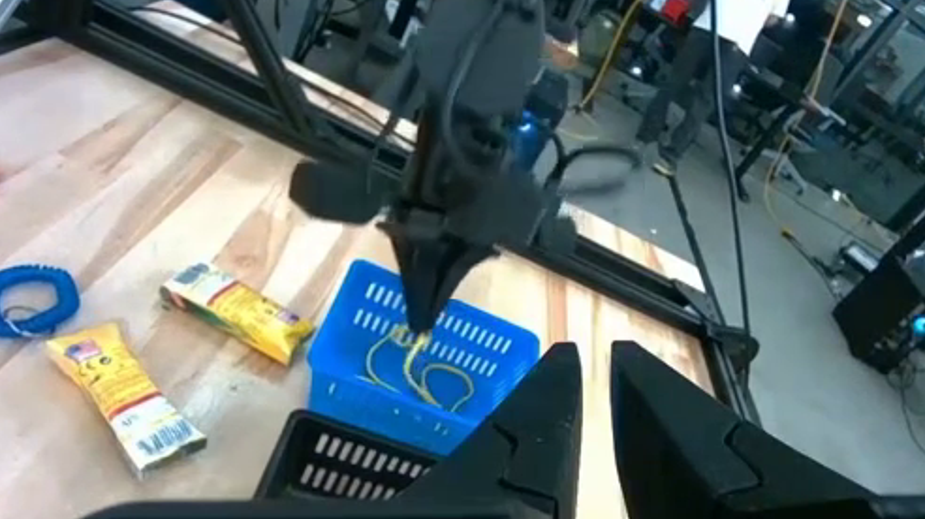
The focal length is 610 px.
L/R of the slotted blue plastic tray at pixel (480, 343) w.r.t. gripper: left
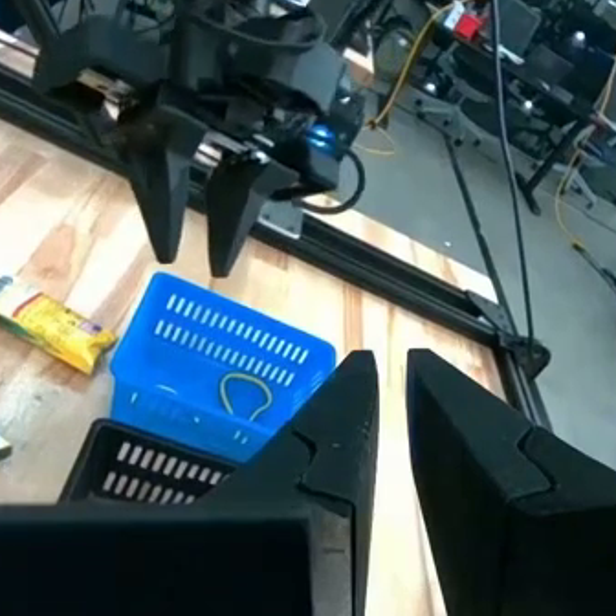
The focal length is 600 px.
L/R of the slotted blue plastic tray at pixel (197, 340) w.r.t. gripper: left
